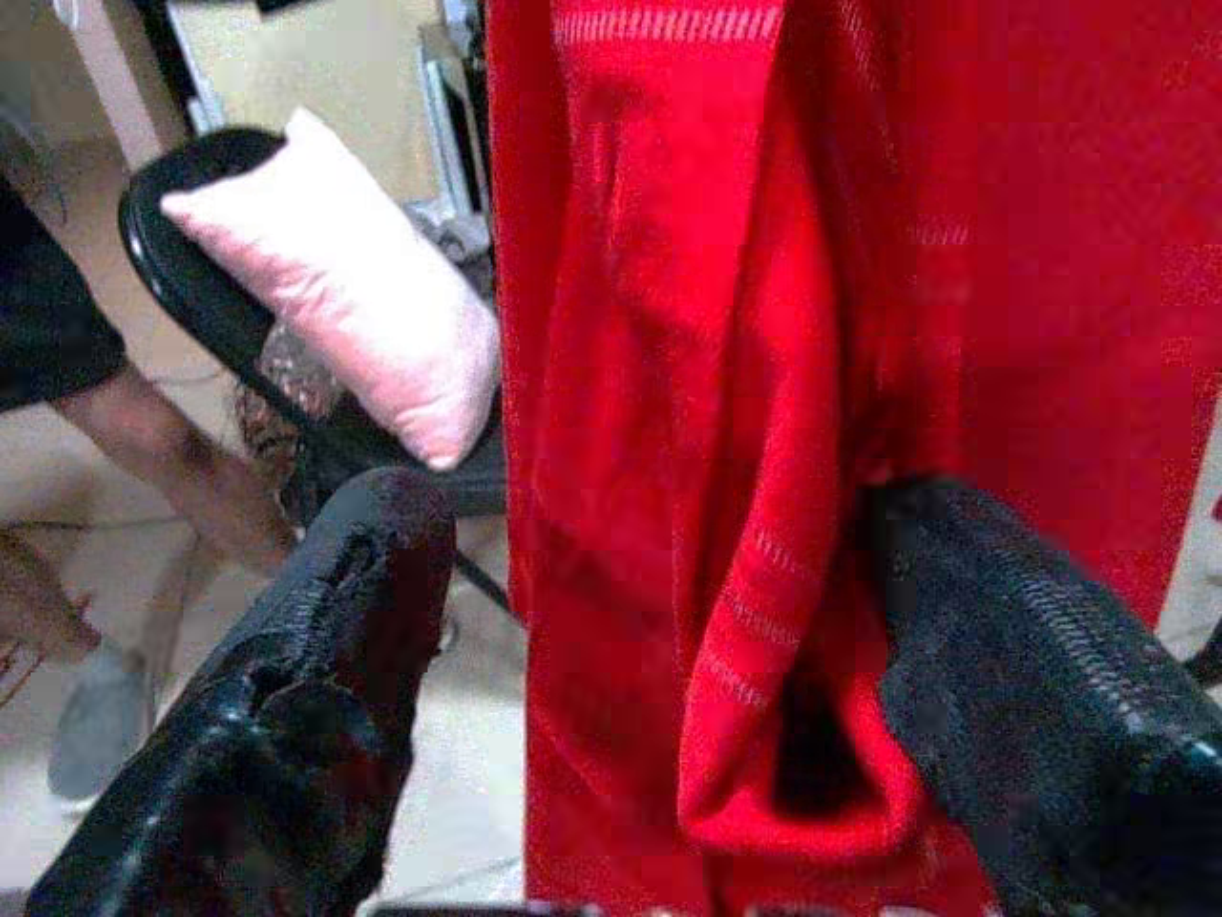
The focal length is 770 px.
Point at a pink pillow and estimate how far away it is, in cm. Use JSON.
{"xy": [302, 228], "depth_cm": 76.8}
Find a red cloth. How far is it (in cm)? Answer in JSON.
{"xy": [753, 329], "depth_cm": 8.0}
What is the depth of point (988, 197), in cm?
8.6
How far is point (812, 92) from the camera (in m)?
0.075
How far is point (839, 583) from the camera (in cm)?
8.9
